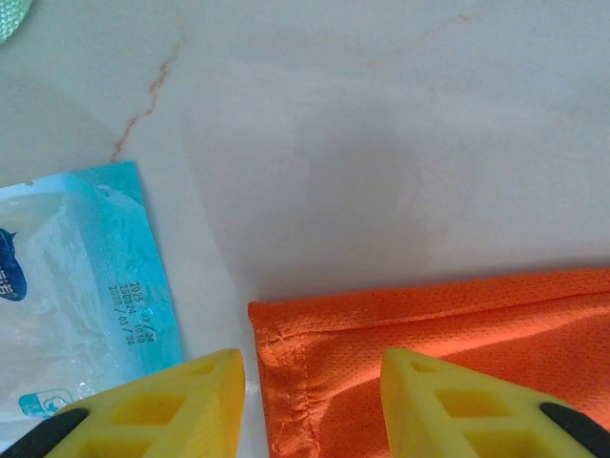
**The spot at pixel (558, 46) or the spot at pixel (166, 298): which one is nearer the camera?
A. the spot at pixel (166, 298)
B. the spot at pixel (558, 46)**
B

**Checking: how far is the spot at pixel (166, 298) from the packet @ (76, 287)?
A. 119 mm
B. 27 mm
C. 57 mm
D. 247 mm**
B

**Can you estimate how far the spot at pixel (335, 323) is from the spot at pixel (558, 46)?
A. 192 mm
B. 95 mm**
B

